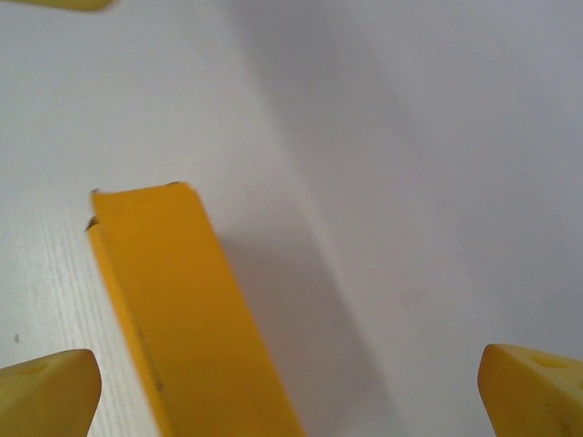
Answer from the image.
Query: Distance from camera: which is greater, the spot at [303, 52] or the spot at [471, 344]?
Result: spot at [303, 52]
Query: Estimate, in the real 3D scene, the distance from the spot at [4, 205] to the spot at [466, 126]. Use centimetres. Digits only.
Result: 33.6
Query: Let me check the distance from the spot at [303, 52] to the spot at [471, 344]. Use centimetres. Digits only.
Result: 24.7
Query: Could you estimate how far the spot at [466, 126] is from the camera in centimetres? Digits only.
Result: 30.0
Query: Report the depth value at the spot at [4, 205]. Use centimetres. Digits only.
Result: 24.8
Query: Please tell me whether the spot at [511, 367] or the spot at [198, 116] is farther from the camera.
Result: spot at [198, 116]
